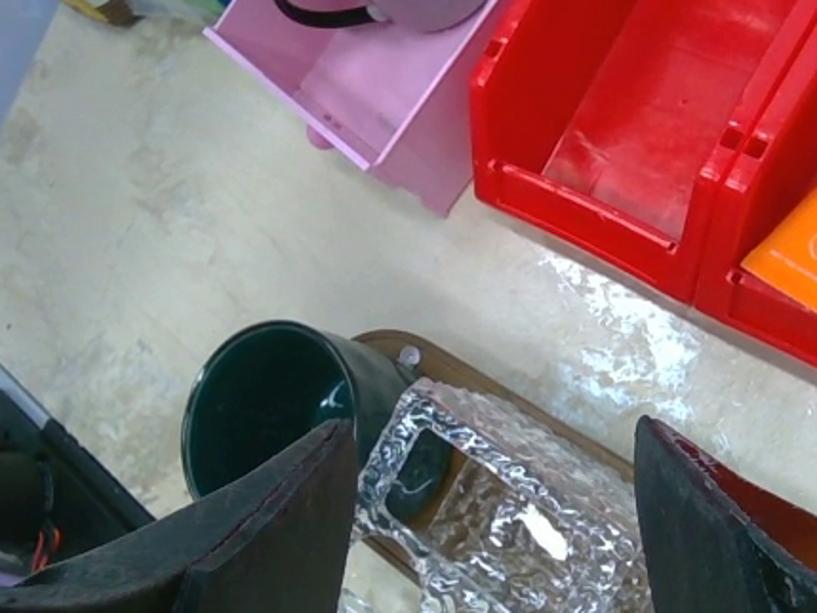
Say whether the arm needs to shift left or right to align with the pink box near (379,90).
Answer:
left
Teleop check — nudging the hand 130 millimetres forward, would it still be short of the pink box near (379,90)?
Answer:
yes
